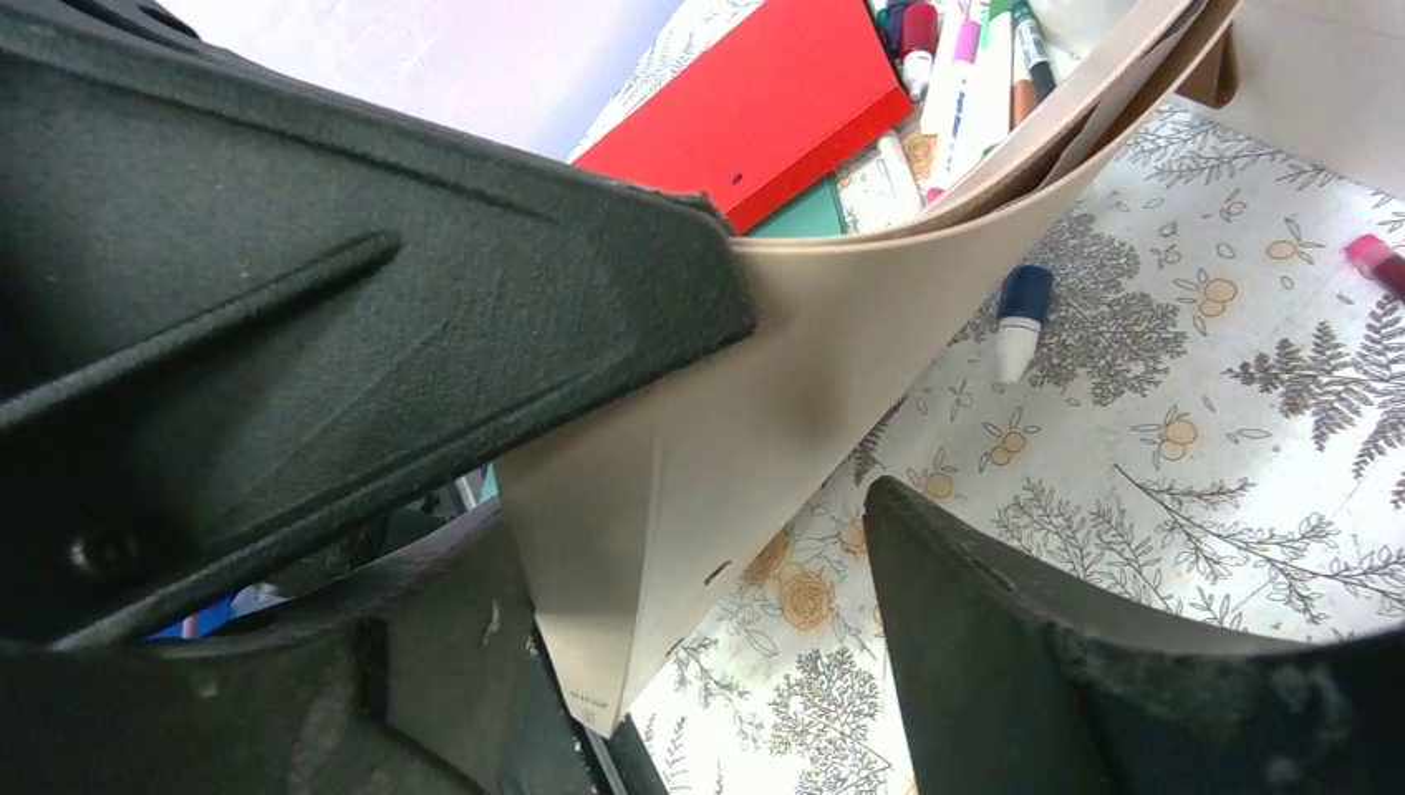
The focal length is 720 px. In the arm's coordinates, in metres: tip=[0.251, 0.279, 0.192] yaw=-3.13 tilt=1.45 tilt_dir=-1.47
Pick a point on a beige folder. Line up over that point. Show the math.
Beige folder: pixel (651, 496)
Where the gripper would land: (1017, 650)
Error right in the picture ≈ 0.023 m, ignoring height (the point only appears left of the landing spot because of the viewpoint)
Error up in the picture ≈ -0.021 m, ignoring height (the point only appears above the landing spot because of the viewpoint)
Picture right, in the arm's axes = (cos(yaw), sin(yaw)) = (cos(-3.13), sin(-3.13)) = (-1.000, -0.012)
Picture up, in the arm's axes = (-sin(yaw), cos(yaw)) = (0.012, -1.000)
Move = error right × picture right + error up × picture up = 0.023 × (-1.000, -0.012) + (-0.021) × (0.012, -1.000) = (-0.023, 0.021) m
New position = tip + move = (0.251, 0.279) + (-0.023, 0.021) = (0.228, 0.300) m
Length of the move = √((-0.023)² + 0.021²) = 0.031 m
Lined up before moving (within 0.02 m)? 0.031 ≥ 0.02, so no
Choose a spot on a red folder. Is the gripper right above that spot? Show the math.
Red folder: pixel (787, 98)
Where the gripper would land: (1017, 650)
Error right in the picture ≈ -0.055 m
Error up in the picture ≈ 0.345 m
Picture right, in the arm's axes = (cos(yaw), sin(yaw)) = (cos(-3.13), sin(-3.13)) = (-1.000, -0.012)
Picture up, in the arm's axes = (-sin(yaw), cos(yaw)) = (0.012, -1.000)
Move = error right × picture right + error up × picture up = -0.055 × (-1.000, -0.012) + 0.345 × (0.012, -1.000) = (0.059, -0.344) m
New position = tip + move = (0.251, 0.279) + (0.059, -0.344) = (0.310, -0.065) m
Length of the move = √(0.059² + (-0.344)²) = 0.349 m
Lined up (within 0.02 m)? 0.349 ≥ 0.02, so no
